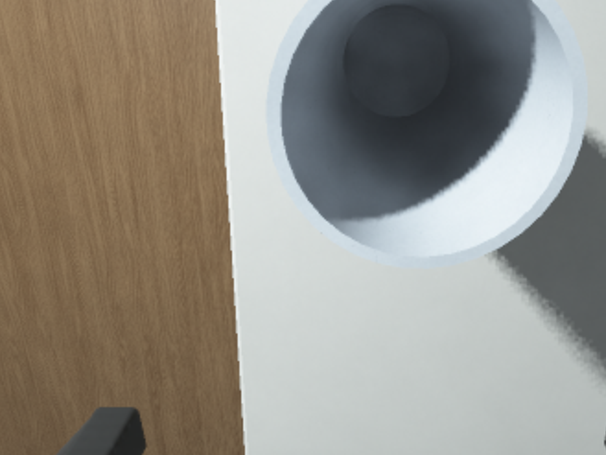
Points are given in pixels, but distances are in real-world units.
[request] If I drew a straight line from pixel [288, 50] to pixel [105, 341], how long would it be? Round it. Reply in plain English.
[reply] Going straight from pixel [288, 50] to pixel [105, 341] covers 46 inches.
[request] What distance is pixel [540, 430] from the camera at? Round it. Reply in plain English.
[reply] Pixel [540, 430] has a depth from the camera of 11 inches.
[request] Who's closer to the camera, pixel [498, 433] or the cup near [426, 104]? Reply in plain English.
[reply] Between pixel [498, 433] and the cup near [426, 104], the one that comes first in depth is the cup near [426, 104].
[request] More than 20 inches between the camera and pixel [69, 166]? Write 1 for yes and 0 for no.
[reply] 1
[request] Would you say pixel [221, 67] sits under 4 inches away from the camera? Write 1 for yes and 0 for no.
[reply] 0
